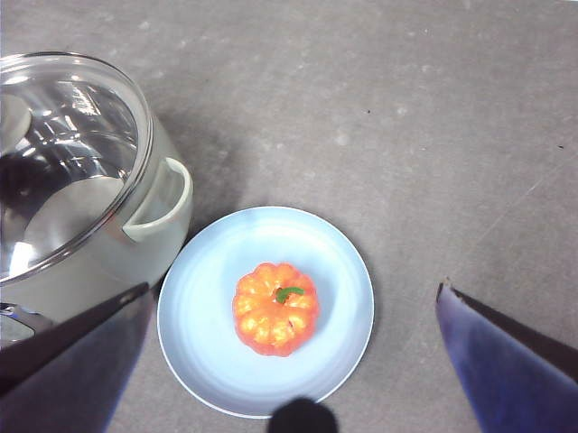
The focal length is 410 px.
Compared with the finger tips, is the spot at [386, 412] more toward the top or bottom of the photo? Bottom.
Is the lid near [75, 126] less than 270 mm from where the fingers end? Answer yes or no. No.
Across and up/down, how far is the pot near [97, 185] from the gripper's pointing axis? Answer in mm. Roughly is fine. 227 mm to the left, 65 mm down.
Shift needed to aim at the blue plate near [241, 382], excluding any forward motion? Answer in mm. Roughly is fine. 48 mm to the left, 200 mm down.
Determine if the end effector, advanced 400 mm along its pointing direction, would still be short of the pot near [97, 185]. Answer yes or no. No.
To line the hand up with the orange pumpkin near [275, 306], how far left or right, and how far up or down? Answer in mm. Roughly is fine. 17 mm to the left, 123 mm down.
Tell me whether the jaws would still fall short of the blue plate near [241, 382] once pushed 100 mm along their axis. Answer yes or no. Yes.
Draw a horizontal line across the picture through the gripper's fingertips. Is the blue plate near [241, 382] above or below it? Below.
